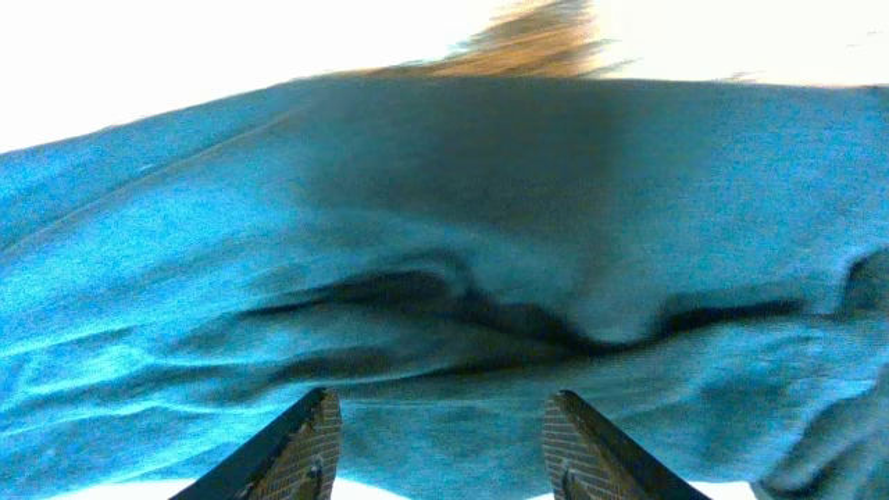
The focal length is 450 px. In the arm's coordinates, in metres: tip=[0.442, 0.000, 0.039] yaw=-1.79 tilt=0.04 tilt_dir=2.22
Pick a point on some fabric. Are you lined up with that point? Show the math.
Fabric: at (446, 247)
Where the gripper would land: (445, 298)
Gap right in the picture ≈ 0.000 m
Gap up in the picture ≈ 0.017 m
Picture right, in the arm's axes = (cos(yaw), sin(yaw)) = (cos(-1.79), sin(-1.79)) = (-0.217, -0.976)
Picture up, in the arm's axes = (-sin(yaw), cos(yaw)) = (0.976, -0.217)
Move = gap right × picture right + gap up × picture up = 0.000 × (-0.217, -0.976) + 0.017 × (0.976, -0.217) = (0.017, -0.004) m
Goal = tip + move = (0.442, 0.000) + (0.017, -0.004) = (0.459, -0.004) m
Length of the move = √(0.017² + (-0.004)²) = 0.017 m
Lined up (within 0.02 m)? 0.017 < 0.02, so yes
